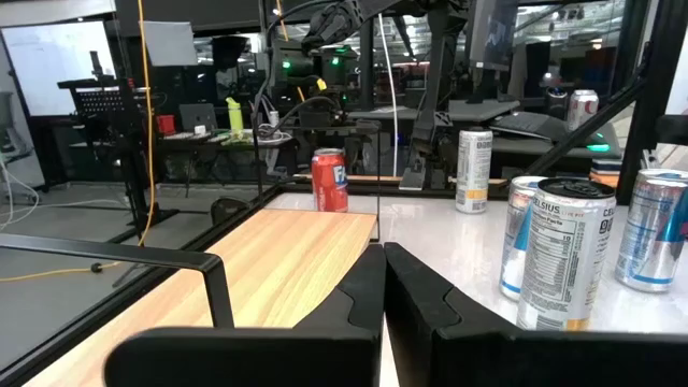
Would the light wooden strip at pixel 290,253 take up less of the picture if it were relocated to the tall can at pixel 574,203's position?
no
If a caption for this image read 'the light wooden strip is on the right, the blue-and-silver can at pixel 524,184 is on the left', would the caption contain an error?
yes
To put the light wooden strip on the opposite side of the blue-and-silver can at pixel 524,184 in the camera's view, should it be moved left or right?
right
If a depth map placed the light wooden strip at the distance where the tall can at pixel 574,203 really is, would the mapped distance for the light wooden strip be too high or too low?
too low
